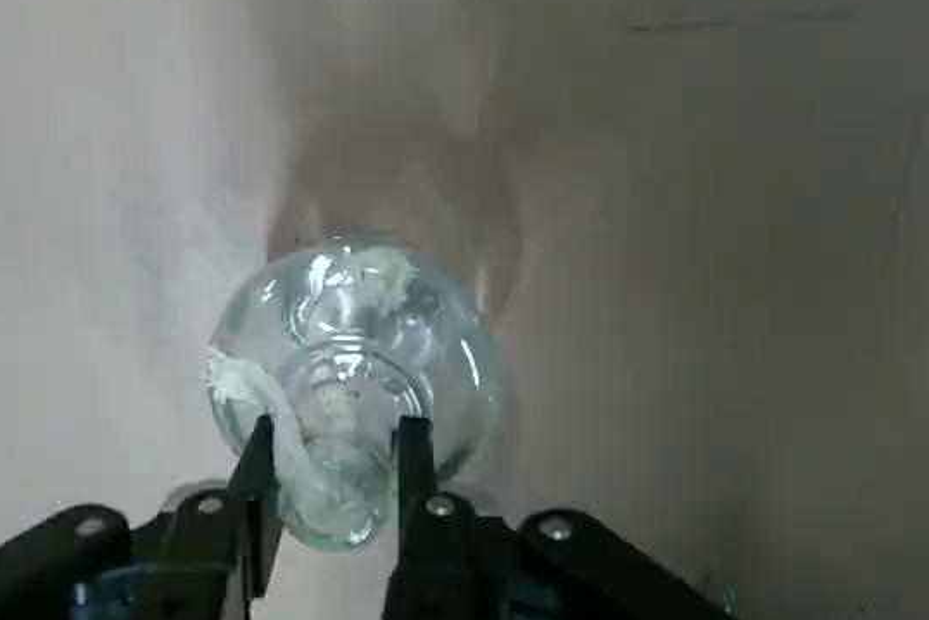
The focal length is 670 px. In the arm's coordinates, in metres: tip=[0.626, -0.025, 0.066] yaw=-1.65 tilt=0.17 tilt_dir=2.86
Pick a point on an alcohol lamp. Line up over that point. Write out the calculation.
Alcohol lamp: pixel (346, 366)
Where the gripper would land: (345, 451)
Gap right in the image ≈ -0.001 m
Gap up in the image ≈ 0.014 m
Image right, in the arm's axes = (cos(yaw), sin(yaw)) = (cos(-1.65), sin(-1.65)) = (-0.079, -0.997)
Image up, in the arm's axes = (-sin(yaw), cos(yaw)) = (0.997, -0.079)
Move = gap right * image right + gap up * image up = -0.001 * (-0.079, -0.997) + 0.014 * (0.997, -0.079) = (0.014, 0.000) m
New position = tip + move = (0.626, -0.025) + (0.014, 0.000) = (0.640, -0.025) m
Distance to move = sqrt(0.014^2 + 0.000^2) = 0.014 m
Already lined up (within 0.02 m)? 0.014 < 0.02, so yes
